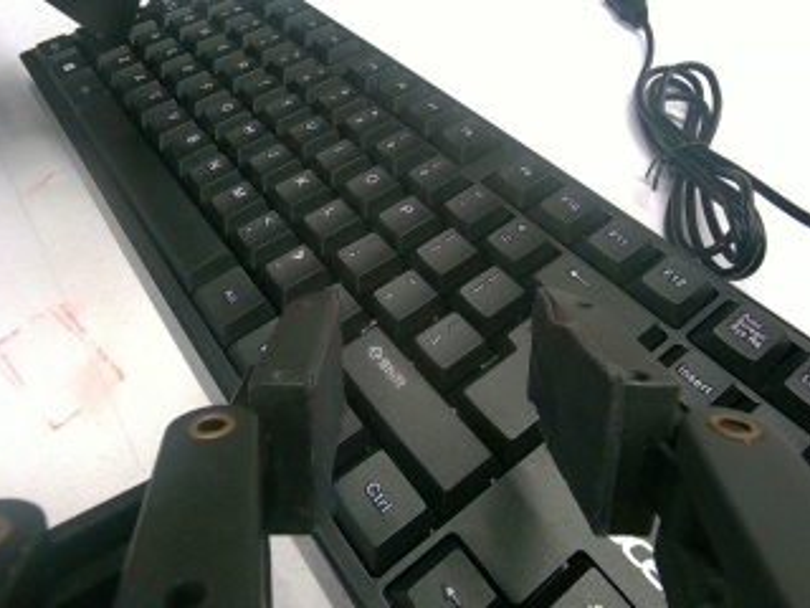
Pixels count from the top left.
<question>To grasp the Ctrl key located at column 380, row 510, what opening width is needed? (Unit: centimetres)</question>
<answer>1.7cm</answer>
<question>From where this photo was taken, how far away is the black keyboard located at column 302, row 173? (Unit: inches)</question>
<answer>7.3in</answer>
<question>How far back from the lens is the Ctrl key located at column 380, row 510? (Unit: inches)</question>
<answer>4.7in</answer>
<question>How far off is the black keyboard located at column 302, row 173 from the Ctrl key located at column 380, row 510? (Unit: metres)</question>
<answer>0.114m</answer>
